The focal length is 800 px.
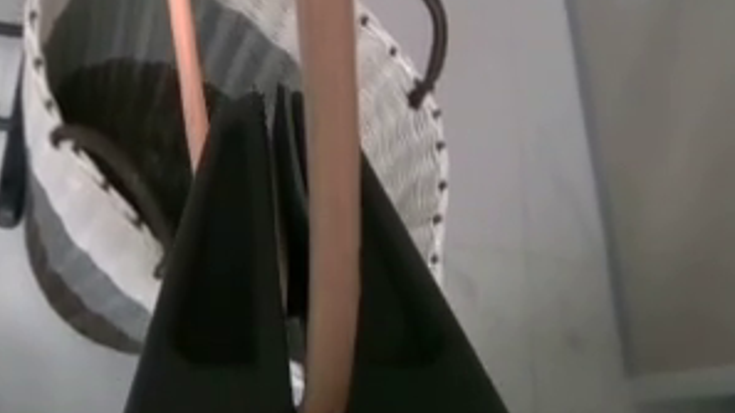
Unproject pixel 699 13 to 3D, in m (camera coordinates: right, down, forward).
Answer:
(0.486, -0.292, 1.284)

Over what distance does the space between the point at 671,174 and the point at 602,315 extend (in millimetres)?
236

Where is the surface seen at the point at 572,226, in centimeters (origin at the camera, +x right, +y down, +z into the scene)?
(31.5, 2.6, 135.5)

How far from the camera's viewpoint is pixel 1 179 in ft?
3.25

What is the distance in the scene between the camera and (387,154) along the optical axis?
817mm

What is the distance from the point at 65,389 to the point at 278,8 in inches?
20.98

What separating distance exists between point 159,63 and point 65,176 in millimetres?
383

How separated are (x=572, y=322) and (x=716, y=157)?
0.31m

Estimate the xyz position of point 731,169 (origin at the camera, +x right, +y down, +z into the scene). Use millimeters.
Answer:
(489, -56, 1208)

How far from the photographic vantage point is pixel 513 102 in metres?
1.39

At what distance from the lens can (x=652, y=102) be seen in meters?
1.33

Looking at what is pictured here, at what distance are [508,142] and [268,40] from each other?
0.59m

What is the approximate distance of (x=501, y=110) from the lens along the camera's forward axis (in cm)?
137.0

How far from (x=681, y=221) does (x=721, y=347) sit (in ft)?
0.60

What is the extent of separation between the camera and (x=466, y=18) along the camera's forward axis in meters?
1.40

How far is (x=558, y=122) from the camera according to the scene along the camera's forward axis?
140.7 centimetres

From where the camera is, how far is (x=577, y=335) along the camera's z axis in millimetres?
1303

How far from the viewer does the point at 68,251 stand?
29.33 inches
